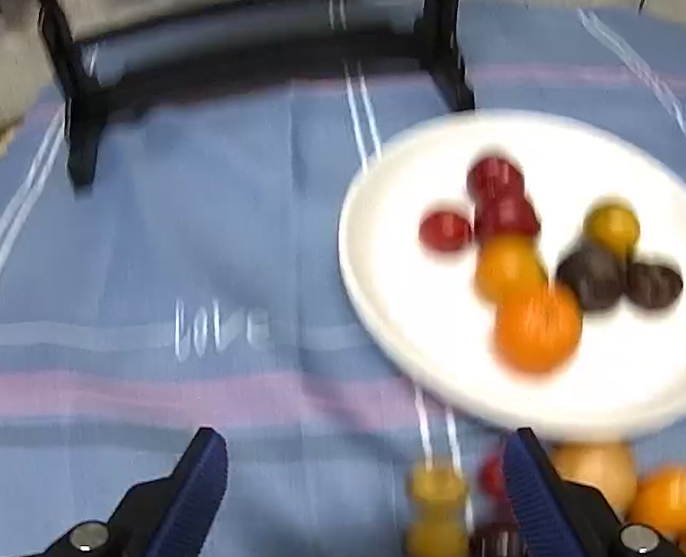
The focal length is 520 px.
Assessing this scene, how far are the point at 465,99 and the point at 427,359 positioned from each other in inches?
10.60

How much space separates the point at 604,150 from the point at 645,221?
66 mm

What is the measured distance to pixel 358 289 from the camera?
0.271 metres

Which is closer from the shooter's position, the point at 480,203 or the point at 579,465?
the point at 579,465

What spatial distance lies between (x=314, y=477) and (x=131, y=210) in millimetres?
252

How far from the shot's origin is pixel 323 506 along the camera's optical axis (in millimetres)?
229

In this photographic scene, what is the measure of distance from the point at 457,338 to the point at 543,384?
5.4 cm

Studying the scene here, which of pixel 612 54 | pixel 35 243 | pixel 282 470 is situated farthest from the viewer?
pixel 612 54

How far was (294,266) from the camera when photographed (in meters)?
0.326

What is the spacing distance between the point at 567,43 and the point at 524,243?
36.0cm

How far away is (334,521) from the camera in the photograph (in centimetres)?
22.4

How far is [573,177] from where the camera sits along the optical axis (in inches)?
14.01

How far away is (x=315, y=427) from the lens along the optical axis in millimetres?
251

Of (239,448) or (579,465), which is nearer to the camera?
(579,465)

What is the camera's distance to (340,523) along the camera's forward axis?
22.3 centimetres

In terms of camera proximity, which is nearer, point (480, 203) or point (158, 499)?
point (158, 499)

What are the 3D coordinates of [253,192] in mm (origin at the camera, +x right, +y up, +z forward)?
(-66, 63, 373)

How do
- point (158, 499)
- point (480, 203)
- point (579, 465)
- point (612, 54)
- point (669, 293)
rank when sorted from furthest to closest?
point (612, 54), point (480, 203), point (669, 293), point (579, 465), point (158, 499)

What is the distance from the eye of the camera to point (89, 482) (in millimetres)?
235

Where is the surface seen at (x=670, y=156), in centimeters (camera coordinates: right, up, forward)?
(28.2, 10.9, 37.7)

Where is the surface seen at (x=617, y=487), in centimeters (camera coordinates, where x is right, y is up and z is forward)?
(12.4, -9.4, 19.7)

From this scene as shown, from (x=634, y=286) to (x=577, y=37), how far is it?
1.243 ft

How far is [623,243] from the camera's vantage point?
0.947 ft
